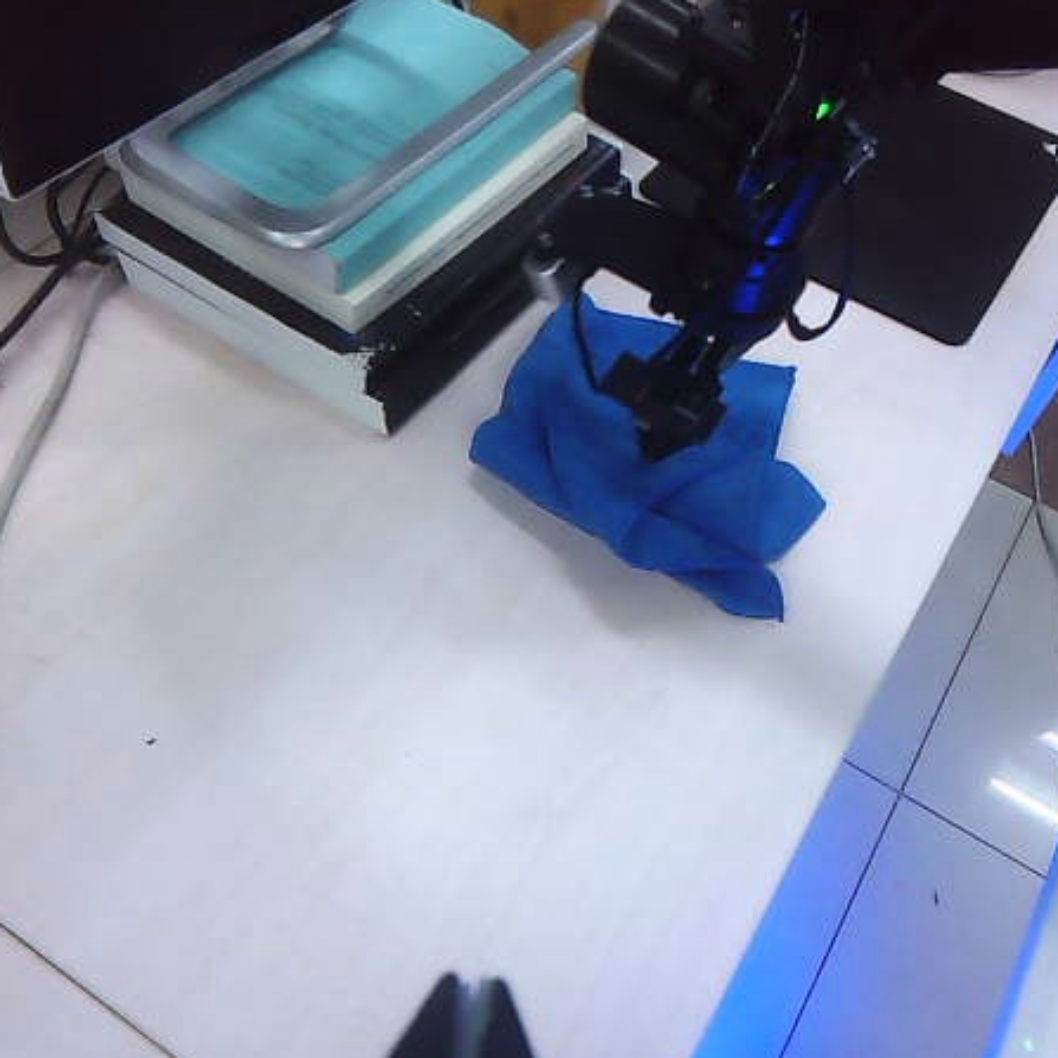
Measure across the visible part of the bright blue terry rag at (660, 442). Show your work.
Physical size ≈ 20.4 cm
Endpoints: (513, 372), (818, 517)
Size in the image = √((818 − 513)² + (517 − 372)²) = 338 px
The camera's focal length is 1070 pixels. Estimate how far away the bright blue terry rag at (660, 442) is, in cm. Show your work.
Depth = focal length × physical size ÷ size in the image = 1070 × 20.4 ÷ 338 = 64.6 cm
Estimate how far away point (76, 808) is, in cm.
50.4
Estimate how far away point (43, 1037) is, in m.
0.447
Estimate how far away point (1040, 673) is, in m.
1.550
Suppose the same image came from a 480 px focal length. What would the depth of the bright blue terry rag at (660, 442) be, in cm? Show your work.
Depth = focal length × physical size ÷ size in the image = 480 × 20.4 ÷ 338 = 29.0 cm
